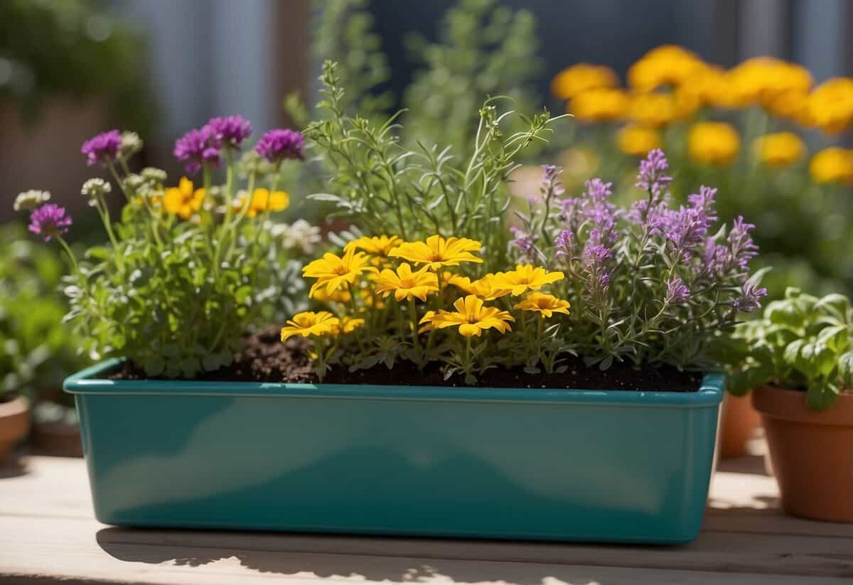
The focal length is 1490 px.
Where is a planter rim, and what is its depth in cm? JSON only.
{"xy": [389, 394], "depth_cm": 134.9}
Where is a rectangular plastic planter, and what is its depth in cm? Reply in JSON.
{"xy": [397, 458], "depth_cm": 137.3}
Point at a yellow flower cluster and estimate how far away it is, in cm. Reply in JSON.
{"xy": [422, 286], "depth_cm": 132.3}
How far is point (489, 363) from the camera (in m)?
1.39
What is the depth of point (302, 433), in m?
1.38
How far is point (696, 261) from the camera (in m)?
1.44
